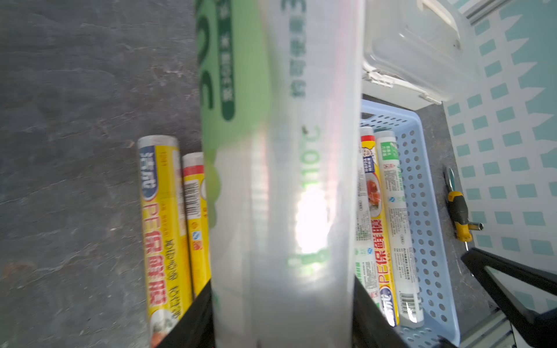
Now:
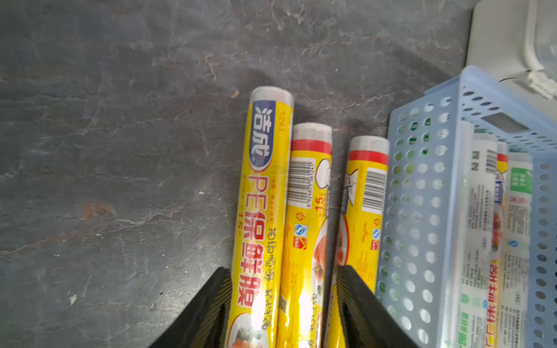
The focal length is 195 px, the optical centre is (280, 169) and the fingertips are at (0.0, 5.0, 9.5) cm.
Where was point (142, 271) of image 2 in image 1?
[67, 305]
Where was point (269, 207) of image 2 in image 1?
[162, 225]
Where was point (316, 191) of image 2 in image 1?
[203, 203]
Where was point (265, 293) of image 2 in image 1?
[170, 290]
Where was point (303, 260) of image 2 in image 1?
[201, 257]
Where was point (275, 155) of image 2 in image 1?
[161, 185]
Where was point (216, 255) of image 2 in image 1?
[136, 275]
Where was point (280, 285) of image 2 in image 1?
[190, 282]
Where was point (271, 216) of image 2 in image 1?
[165, 231]
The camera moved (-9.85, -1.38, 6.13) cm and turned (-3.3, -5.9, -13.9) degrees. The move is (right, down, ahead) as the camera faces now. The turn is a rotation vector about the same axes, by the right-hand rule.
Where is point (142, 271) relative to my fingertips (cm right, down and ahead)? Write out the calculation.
Match in image 1: (67, 305)
Lens distortion: small
Corrected for the turn = (67, 305) rotated by (3.3, 5.9, 13.9) degrees = (91, 231)
Disparity in x = 91 - 142 = -51 px
Pixels from centre = 91 - 280 = -189 px
Depth = (focal length × move right - pixels from centre × move ahead) / disparity = (195 × (-9.85) - (-189) × 6.13) / (-51) = (-1920.75 - (-1158.57)) / (-51) = -762.18 / (-51) = 14.9 cm
Right of the camera ≈ -10.6 cm
Down from the camera ≈ 7.3 cm
From the fingertips = (right, down, depth) - fingertips = (-10.6, 7.3, 14.9) - (0.0, 5.0, 9.5) = (-10.6, 2.3, 5.4) cm
Between the fingers? no
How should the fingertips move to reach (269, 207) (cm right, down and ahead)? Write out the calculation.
Match in image 1: (162, 225)
Lens distortion: small
Corrected for the turn = (162, 225) rotated by (3.3, 5.9, 13.9) degrees = (181, 185)
Disparity in x = 181 - 269 = -88 px
Pixels from centre = 181 - 280 = -99 px
Depth = (focal length × move right - pixels from centre × move ahead) / disparity = (195 × (-9.85) - (-99) × 6.13) / (-88) = (-1920.75 - (-606.87)) / (-88) = -1313.88 / (-88) = 14.9 cm
Right of the camera ≈ -0.9 cm
Down from the camera ≈ 2.7 cm
From the fingertips = (right, down, depth) - fingertips = (-0.9, 2.7, 14.9) - (0.0, 5.0, 9.5) = (-0.9, -2.3, 5.4) cm
Between the fingers? no
